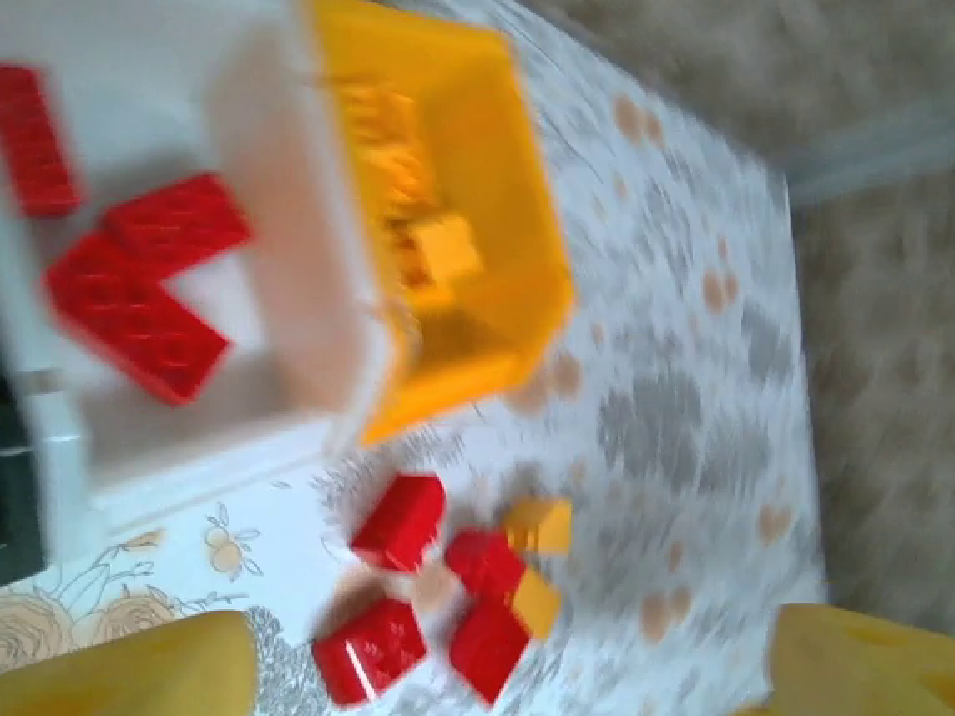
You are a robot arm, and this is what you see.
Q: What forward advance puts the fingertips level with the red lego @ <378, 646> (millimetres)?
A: 153mm
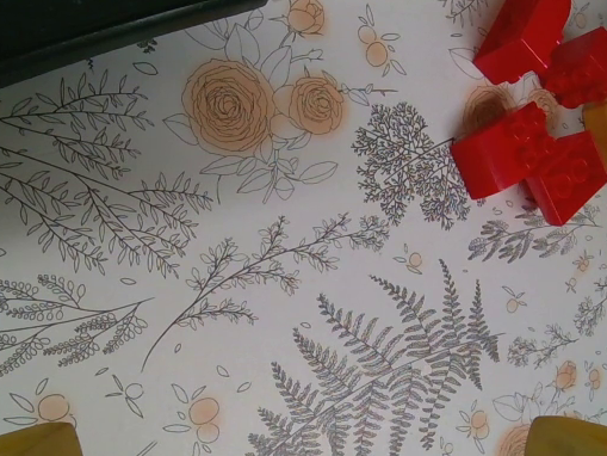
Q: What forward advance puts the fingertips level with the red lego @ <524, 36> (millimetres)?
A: 178mm
